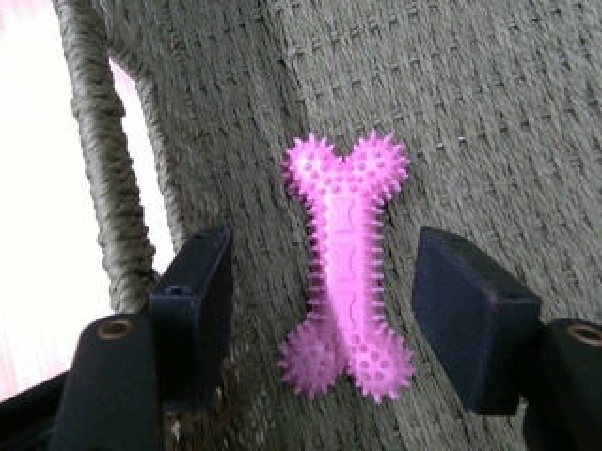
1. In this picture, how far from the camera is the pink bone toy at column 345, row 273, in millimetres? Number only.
177
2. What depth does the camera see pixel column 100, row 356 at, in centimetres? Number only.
5.9
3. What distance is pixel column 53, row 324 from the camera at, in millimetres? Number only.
224
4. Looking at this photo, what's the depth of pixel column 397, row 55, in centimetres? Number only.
21.6
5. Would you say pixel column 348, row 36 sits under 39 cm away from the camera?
yep
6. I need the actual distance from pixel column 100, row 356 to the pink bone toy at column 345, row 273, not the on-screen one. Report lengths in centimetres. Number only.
12.7
